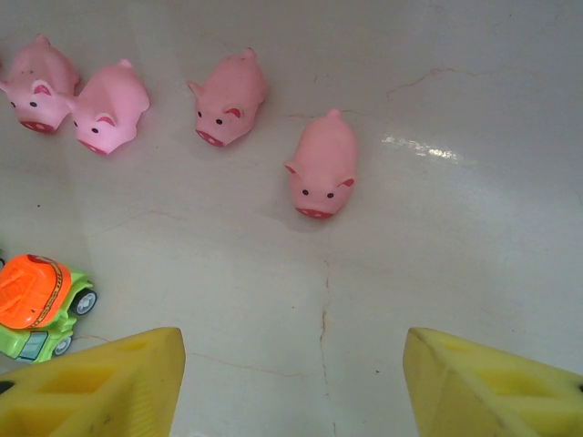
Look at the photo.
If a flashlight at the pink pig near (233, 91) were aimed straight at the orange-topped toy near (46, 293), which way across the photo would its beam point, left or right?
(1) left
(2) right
1
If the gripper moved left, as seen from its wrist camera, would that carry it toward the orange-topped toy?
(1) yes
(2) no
1
